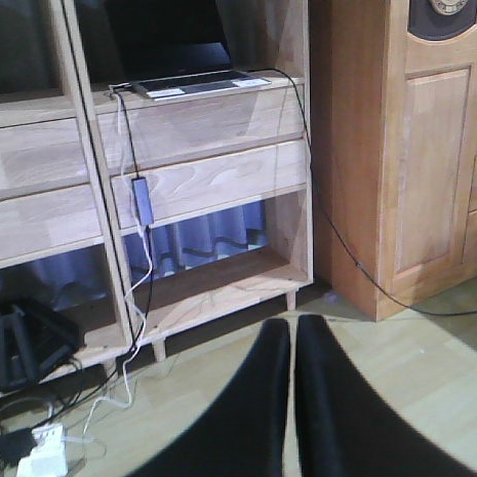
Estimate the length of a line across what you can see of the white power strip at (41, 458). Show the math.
True size ≈ 9.4 cm
Edge pixels: (23, 458), (65, 458)
Apparent size = 65 - 23 = 42 px
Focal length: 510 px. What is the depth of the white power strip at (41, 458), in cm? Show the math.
Distance from the camera = focal length * true size / apparent size = 510 * 9.4 / 42 = 114.1 cm
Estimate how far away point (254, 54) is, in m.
1.604
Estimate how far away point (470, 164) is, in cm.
162.5
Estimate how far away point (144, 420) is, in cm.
131.4
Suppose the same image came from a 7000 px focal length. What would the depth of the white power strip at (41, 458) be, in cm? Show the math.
Distance from the camera = focal length * true size / apparent size = 7000 * 9.4 / 42 = 1566.7 cm
